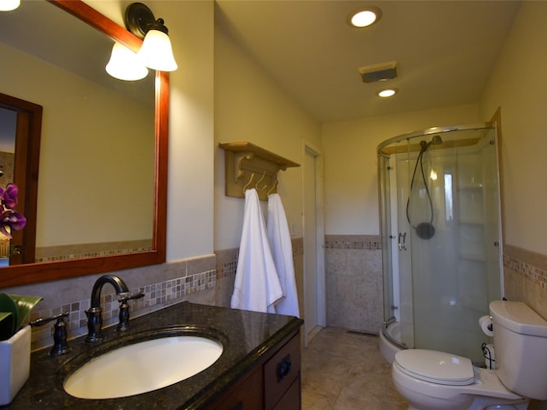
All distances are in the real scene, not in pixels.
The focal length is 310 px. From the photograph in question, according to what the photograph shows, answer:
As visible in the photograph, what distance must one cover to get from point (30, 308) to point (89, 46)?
32.6 inches

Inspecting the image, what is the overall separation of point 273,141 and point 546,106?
1.63 m

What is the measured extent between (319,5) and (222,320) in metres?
1.60

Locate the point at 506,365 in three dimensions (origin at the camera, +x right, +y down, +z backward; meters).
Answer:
(1.10, 0.76, -1.47)

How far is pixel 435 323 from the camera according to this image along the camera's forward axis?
246 centimetres

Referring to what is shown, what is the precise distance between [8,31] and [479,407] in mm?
2361

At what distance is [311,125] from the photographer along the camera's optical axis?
3.34 m

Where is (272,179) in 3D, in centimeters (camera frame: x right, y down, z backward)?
(-1, -19, -228)

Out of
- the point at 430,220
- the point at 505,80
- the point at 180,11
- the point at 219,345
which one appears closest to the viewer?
the point at 219,345

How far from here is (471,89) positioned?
2.70 metres

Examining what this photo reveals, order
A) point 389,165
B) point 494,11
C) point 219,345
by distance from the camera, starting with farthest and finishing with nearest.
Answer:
point 389,165 > point 494,11 > point 219,345

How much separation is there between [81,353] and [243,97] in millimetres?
1700

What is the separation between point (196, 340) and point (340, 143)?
9.68ft

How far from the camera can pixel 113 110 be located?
1113 mm

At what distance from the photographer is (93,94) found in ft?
3.42

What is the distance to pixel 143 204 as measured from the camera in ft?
3.90

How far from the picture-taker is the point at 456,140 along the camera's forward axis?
2.46 meters

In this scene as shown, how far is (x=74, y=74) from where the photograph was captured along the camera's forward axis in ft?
3.24

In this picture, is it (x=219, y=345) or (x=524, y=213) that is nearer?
(x=219, y=345)

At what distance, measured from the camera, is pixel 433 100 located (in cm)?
295

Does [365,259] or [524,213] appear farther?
[365,259]

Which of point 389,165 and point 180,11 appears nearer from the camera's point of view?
point 180,11

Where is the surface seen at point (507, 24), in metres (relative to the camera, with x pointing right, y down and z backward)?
(1.34, -1.04, -1.79)
